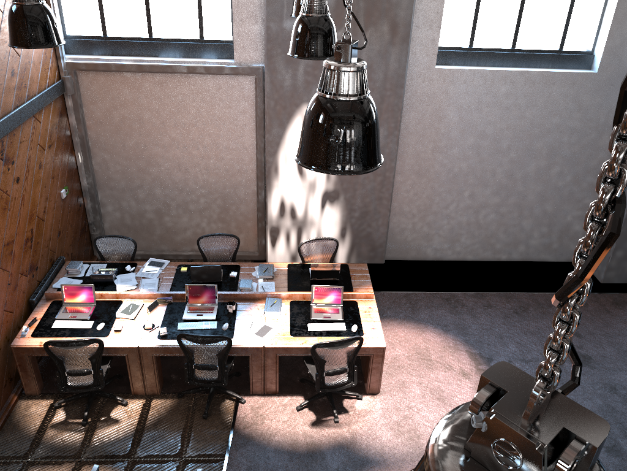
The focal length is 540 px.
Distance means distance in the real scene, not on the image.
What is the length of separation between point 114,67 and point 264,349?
4.36 meters

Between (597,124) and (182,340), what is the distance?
22.0ft

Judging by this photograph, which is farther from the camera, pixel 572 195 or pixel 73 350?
pixel 572 195

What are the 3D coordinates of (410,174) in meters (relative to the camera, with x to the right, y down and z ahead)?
(1.50, -0.94, 8.39)

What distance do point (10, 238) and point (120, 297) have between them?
1.38m

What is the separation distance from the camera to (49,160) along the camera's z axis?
7.08 metres

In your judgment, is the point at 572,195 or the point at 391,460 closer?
the point at 391,460

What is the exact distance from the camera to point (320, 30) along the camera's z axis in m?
4.45

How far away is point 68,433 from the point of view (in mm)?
5806

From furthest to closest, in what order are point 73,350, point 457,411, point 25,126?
point 25,126
point 73,350
point 457,411

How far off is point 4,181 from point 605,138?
26.9 ft

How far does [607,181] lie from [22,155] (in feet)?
22.9

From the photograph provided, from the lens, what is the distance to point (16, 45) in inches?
177

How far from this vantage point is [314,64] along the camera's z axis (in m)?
7.19

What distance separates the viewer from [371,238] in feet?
28.0

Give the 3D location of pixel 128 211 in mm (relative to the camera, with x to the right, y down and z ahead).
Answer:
(-2901, -369, 8503)

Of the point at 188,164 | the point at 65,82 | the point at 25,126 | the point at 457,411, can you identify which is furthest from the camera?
the point at 188,164

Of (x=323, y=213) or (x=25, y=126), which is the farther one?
(x=323, y=213)

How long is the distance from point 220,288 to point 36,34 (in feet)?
11.7

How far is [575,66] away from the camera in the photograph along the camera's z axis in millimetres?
7858

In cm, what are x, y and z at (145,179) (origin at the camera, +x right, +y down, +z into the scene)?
(-255, -84, 825)

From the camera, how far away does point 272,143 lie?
770 centimetres

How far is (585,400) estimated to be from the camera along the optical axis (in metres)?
6.48
